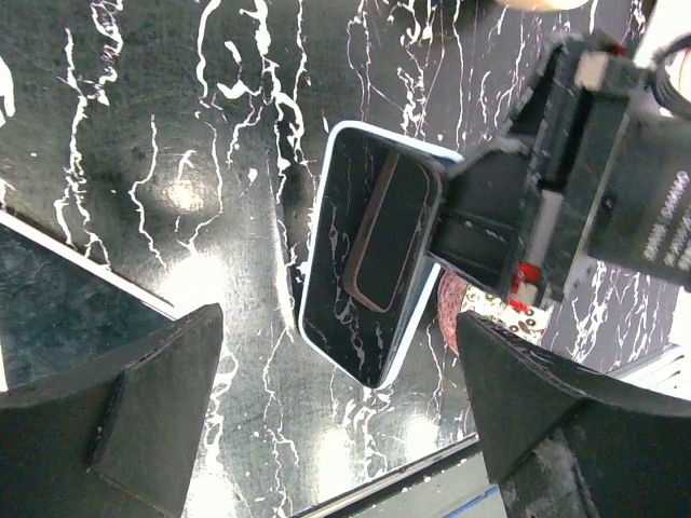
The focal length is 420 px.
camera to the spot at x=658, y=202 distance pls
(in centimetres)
13.4 centimetres.
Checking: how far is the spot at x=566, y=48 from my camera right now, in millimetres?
Estimated at 136 millimetres.
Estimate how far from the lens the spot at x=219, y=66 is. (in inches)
Roughly 9.1 inches from the viewpoint.
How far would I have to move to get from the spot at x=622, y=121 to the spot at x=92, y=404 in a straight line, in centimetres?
Best guess: 15.4 centimetres.
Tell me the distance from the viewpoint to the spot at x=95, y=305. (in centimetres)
It's about 21.1 centimetres away.
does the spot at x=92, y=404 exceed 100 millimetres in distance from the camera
Nope
